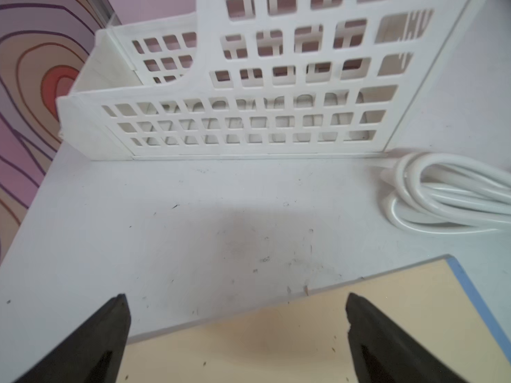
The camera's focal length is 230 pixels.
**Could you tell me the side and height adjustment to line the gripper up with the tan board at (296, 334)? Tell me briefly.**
Just 42 mm right and 71 mm down.

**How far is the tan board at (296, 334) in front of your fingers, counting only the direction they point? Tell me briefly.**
The tan board at (296, 334): 34 mm.

